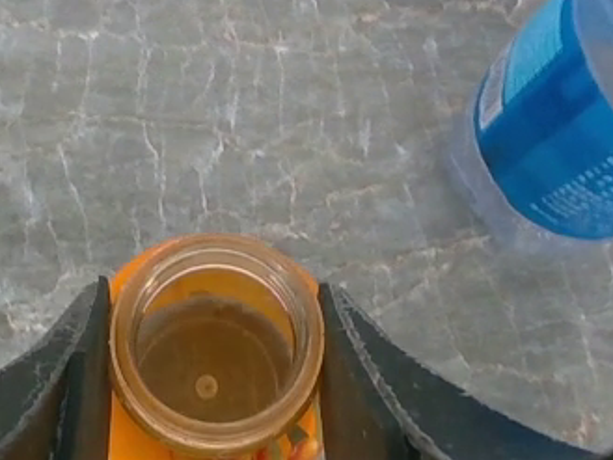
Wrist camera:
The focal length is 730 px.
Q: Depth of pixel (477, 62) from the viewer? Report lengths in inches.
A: 10.6 in from the camera.
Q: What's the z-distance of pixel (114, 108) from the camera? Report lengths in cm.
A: Looks like 25.1 cm.
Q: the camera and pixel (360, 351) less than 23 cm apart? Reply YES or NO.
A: YES
